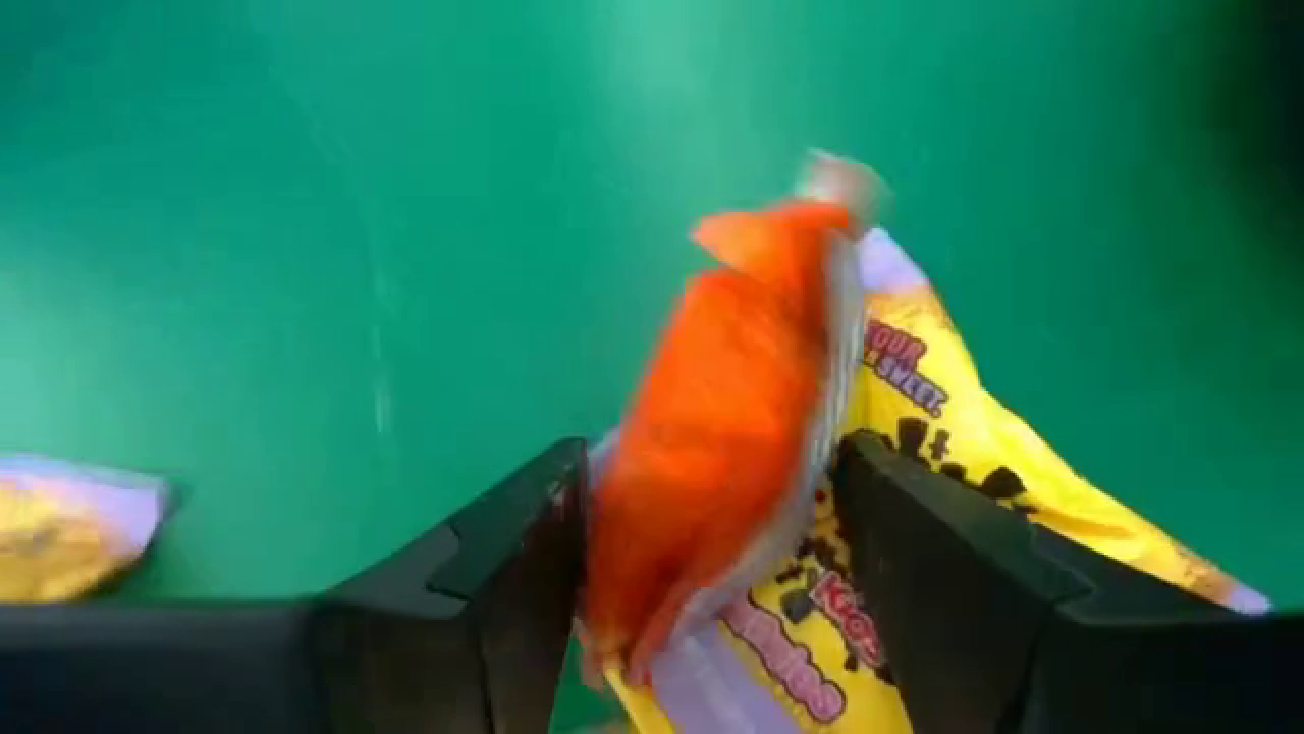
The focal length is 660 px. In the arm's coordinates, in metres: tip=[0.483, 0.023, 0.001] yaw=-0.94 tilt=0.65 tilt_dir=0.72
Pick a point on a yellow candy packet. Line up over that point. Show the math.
Yellow candy packet: pixel (781, 671)
Spot straight below the gripper: (712, 476)
Error right in the image ≈ 0.010 m
Error up in the image ≈ -0.029 m
Image right, in the arm's axes = (cos(yaw), sin(yaw)) = (cos(-0.94), sin(-0.94)) = (0.590, -0.808)
Image up, in the arm's axes = (-sin(yaw), cos(yaw)) = (0.808, 0.590)
Move = error right × image right + error up × image up = 0.010 × (0.590, -0.808) + (-0.029) × (0.808, 0.590) = (-0.018, -0.025) m
Target = tip + move = (0.483, 0.023) + (-0.018, -0.025) = (0.465, -0.002) m
Length of the move = √((-0.018)² + (-0.025)²) = 0.031 m
Lined up to begin with (within 0.02 m)? 0.031 ≥ 0.02, so no
